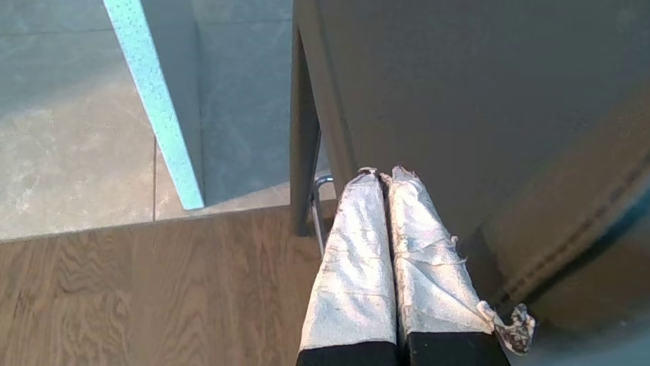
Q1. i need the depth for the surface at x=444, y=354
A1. 7.6 centimeters

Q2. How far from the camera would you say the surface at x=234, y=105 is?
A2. 111.5 centimeters

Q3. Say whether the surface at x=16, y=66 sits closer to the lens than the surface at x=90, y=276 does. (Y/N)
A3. N

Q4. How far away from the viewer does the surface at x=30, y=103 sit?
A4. 107.3 centimeters

